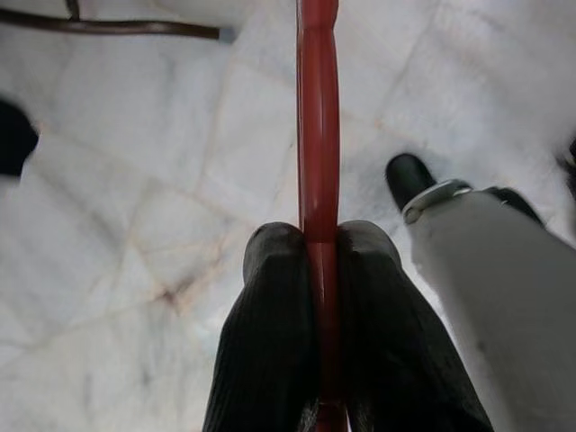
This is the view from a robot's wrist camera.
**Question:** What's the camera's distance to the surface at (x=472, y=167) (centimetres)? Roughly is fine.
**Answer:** 58 cm

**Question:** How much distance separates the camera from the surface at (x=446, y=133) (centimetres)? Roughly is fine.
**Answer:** 57 cm

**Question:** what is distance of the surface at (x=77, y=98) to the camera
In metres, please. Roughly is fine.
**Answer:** 0.70 m

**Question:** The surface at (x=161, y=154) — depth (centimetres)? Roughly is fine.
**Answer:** 66 cm

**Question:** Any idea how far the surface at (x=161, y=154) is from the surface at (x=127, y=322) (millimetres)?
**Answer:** 373 mm

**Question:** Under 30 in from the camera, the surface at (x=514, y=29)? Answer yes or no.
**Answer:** yes

